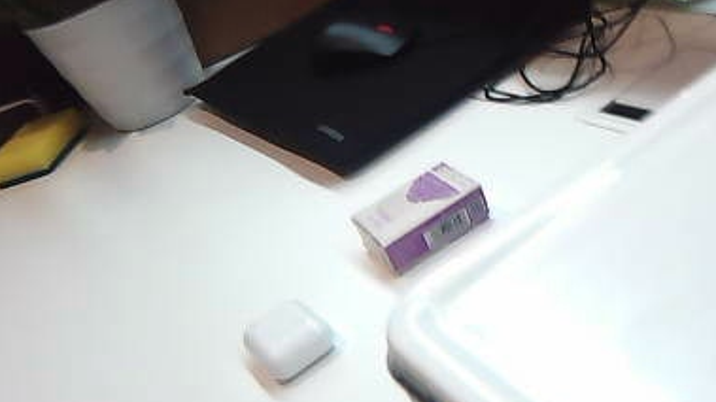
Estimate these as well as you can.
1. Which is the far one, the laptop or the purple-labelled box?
The laptop
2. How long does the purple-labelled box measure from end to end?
7.9 centimeters
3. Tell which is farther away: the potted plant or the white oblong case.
The potted plant
